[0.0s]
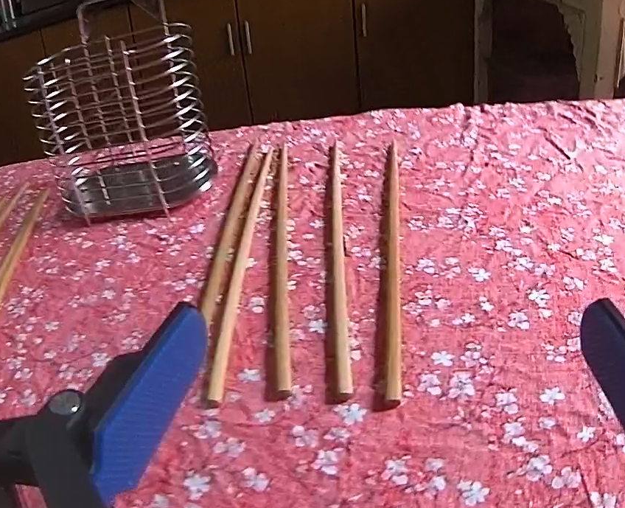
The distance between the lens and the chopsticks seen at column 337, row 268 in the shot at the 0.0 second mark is 267 millimeters.
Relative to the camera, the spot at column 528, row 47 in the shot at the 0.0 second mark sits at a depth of 1225 millimeters.
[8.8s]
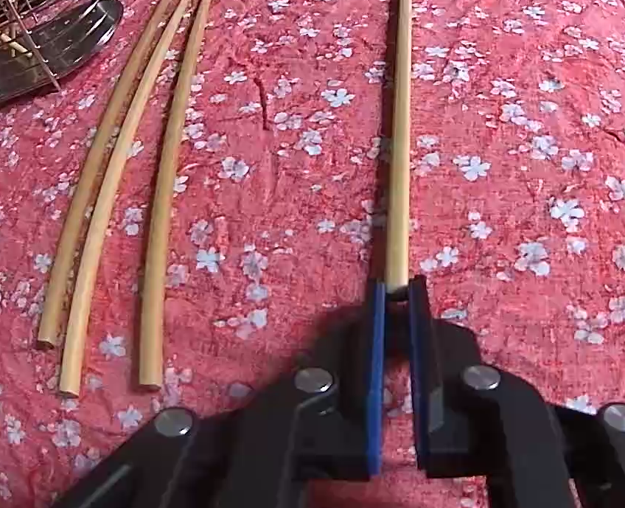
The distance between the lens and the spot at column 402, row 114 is 166 millimeters.
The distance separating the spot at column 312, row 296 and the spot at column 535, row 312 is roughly 67 millimeters.
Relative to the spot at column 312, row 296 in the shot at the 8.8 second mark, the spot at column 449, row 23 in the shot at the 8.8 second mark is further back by 57 millimeters.
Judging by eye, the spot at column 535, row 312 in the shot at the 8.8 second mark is 121 millimeters from the camera.
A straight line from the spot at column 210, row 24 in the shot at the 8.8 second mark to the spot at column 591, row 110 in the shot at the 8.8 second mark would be 205 millimeters long.
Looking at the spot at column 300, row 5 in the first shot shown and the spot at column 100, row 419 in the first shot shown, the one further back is the spot at column 300, row 5 in the first shot shown.
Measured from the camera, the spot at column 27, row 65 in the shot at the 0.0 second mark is 1358 millimeters away.
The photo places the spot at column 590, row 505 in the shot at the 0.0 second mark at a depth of 137 millimeters.
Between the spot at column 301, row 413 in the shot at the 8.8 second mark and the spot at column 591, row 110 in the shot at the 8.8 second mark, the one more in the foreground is the spot at column 301, row 413 in the shot at the 8.8 second mark.
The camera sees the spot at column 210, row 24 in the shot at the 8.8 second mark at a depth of 231 millimeters.
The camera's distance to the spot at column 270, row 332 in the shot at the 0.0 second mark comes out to 243 millimeters.
